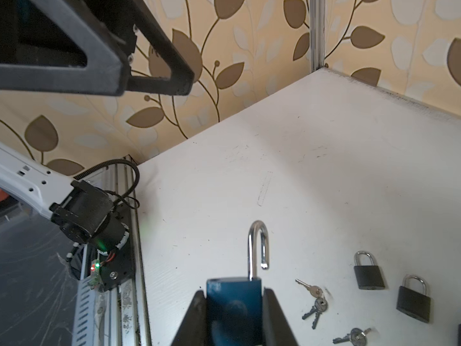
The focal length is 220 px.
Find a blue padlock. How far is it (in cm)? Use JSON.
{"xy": [232, 294], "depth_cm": 9.0}
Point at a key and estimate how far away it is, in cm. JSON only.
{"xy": [316, 290], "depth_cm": 31.8}
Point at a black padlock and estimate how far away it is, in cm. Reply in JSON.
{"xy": [414, 302], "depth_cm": 27.2}
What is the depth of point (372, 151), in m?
0.458
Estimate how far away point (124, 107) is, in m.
0.626
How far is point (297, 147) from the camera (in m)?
0.523
